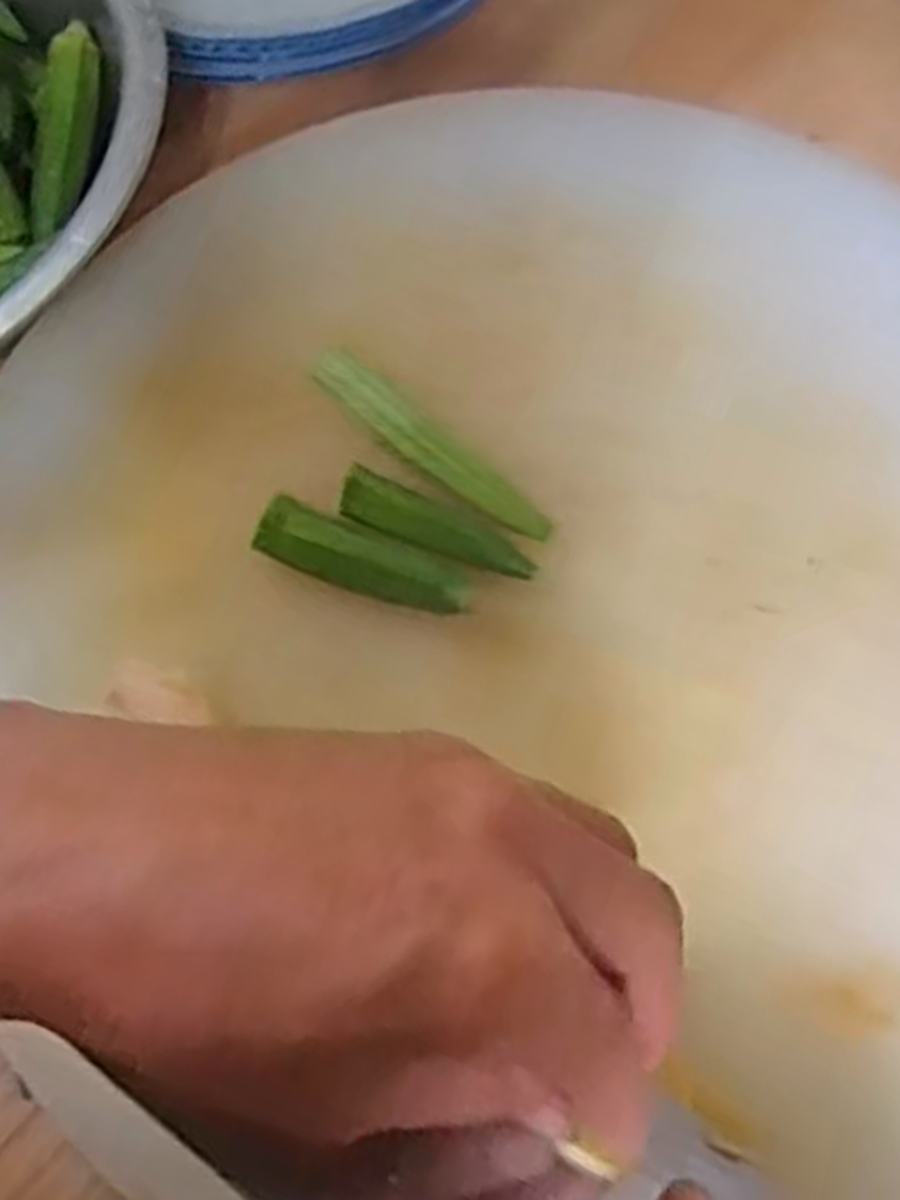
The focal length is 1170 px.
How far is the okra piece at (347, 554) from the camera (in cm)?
37.7
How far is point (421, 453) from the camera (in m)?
0.386
